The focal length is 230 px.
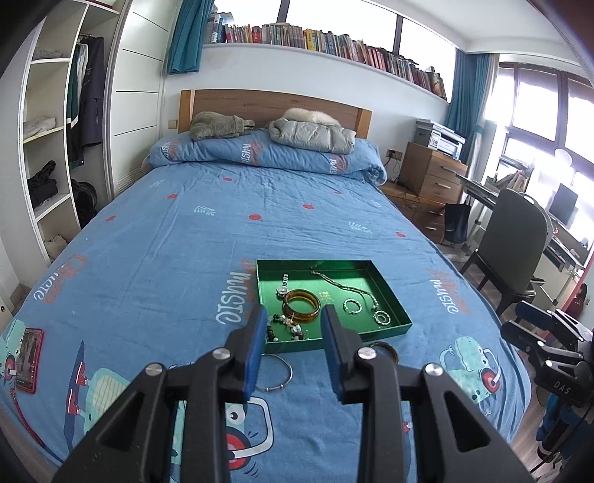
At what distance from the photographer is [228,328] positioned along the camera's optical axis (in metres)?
0.384

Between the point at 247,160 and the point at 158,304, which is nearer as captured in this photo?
the point at 158,304

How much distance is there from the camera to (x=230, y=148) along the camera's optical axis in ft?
4.066

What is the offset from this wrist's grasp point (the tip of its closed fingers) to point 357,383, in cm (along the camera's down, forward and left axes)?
(1.2, -6.2, -2.3)

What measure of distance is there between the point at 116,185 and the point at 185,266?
3.916 feet

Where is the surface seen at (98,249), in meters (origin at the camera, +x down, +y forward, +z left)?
(-0.003, 0.490, 0.579)

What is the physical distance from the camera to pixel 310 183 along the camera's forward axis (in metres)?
1.199

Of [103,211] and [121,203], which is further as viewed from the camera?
[121,203]

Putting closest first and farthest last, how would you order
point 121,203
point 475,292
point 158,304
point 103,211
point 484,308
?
point 158,304 < point 484,308 < point 475,292 < point 103,211 < point 121,203

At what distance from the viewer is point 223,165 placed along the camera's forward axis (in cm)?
126.3

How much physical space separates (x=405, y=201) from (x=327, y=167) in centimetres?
78.5

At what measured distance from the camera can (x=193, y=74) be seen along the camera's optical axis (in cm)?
131.5

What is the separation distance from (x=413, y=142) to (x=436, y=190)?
0.517 metres

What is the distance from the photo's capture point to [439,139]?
1493 mm

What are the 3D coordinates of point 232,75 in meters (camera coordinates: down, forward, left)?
(-1.396, 1.375, 0.489)

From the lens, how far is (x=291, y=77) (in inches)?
56.63

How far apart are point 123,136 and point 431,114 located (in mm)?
2596

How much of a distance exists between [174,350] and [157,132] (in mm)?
1959

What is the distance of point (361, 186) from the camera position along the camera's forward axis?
1362 mm

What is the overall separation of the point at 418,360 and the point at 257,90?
1.893 m

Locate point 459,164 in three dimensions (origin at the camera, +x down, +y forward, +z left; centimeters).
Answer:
(-75.8, 152.0, -146.8)

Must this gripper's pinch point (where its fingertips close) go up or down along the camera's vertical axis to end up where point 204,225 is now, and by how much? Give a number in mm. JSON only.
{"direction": "up", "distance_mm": 112}

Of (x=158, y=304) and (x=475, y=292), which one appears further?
(x=475, y=292)

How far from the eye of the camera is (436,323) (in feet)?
1.499

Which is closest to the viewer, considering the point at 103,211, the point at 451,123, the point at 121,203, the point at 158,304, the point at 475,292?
the point at 158,304

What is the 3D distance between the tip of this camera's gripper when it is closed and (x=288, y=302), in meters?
0.337

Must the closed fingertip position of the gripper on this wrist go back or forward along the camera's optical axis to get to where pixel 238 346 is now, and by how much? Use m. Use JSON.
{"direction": "back", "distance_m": 0.047}
